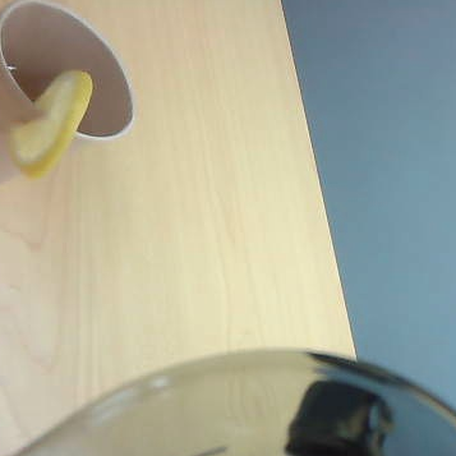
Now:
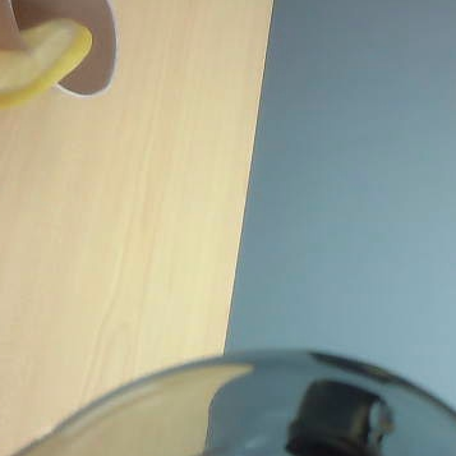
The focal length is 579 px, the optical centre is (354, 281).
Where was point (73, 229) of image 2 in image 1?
[167, 262]
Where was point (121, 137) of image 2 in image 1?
[179, 164]
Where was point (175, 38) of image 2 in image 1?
[194, 53]
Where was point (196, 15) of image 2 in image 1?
[205, 24]
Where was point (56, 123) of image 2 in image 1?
[116, 173]
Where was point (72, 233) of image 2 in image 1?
[168, 266]
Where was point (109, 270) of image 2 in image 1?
[213, 287]
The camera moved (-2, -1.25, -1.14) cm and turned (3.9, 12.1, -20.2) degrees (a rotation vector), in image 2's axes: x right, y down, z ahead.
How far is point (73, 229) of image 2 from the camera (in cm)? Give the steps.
Match in image 1: (167, 262)
Lens distortion: small
With the camera's turn undone = (167, 262) rotated by (-3.9, -12.1, 20.2) degrees = (37, 209)
Shift in x = 37 − 73 = -36 px
Pixels from centre = 37 − 354 = -317 px
Depth = (focal length × move right − pixels from centre × move ahead) ÷ shift = (579 × (-2) − (-317) × (-1.14)) ÷ (-36) = (-1158 − 361.38) ÷ (-36) = -1519.38 ÷ (-36) = 42.2 cm
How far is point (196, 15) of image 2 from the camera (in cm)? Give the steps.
Match in image 1: (205, 24)
Lens distortion: small
With the camera's turn undone = (205, 24) rotated by (-3.9, -12.1, 20.2) degrees = (173, -3)
Shift in x = 173 − 196 = -23 px
Pixels from centre = 173 − 354 = -181 px
Depth = (focal length × move right − pixels from centre × move ahead) ÷ shift = (579 × (-2) − (-181) × (-1.14)) ÷ (-23) = (-1158 − 206.34) ÷ (-23) = -1364.34 ÷ (-23) = 59.3 cm
